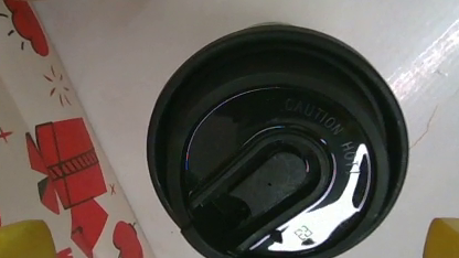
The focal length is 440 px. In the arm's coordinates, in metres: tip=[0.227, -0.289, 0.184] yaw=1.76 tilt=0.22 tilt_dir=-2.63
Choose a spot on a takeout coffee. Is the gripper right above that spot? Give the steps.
Takeout coffee: at (277, 142)
Spot straight below the gripper: (247, 160)
Error right in the image ≈ 0.009 m
Error up in the image ≈ 0.005 m
Image right, in the arm's axes = (cos(yaw), sin(yaw)) = (cos(1.76), sin(1.76)) = (-0.188, 0.982)
Image up, in the arm's axes = (-sin(yaw), cos(yaw)) = (-0.982, -0.188)
Move = error right × image right + error up × image up = 0.009 × (-0.188, 0.982) + 0.005 × (-0.982, -0.188) = (-0.007, 0.008) m
Goal = tip + move = (0.227, -0.289) + (-0.007, 0.008) = (0.220, -0.281) m
Length of the move = √((-0.007)² + 0.008²) = 0.011 m
Lined up (within 0.02 m)? 0.011 < 0.02, so yes
